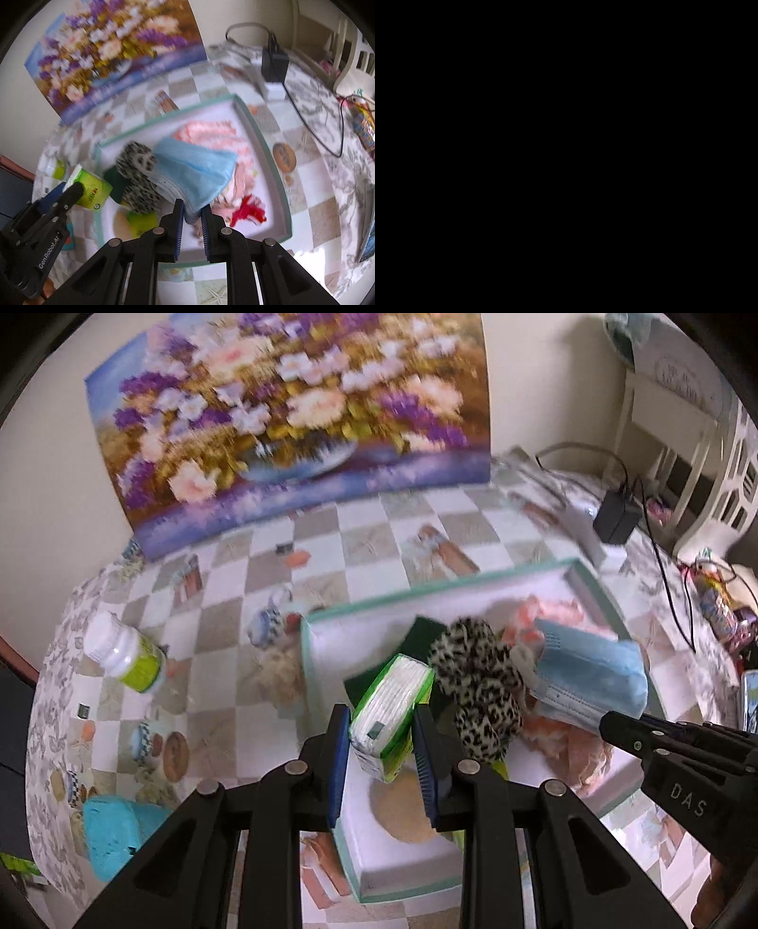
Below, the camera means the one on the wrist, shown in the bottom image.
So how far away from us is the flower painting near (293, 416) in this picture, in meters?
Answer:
Depth: 0.288 meters.
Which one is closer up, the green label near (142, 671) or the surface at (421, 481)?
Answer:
It looks like the green label near (142, 671) is nearer.
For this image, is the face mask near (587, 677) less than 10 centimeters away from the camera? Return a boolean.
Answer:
false
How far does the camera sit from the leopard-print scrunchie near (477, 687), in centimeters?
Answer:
It's 18.1 centimeters away.
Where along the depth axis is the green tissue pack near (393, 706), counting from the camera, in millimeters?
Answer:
The camera is 120 millimeters from the green tissue pack near (393, 706).
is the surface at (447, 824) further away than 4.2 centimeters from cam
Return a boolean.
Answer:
true
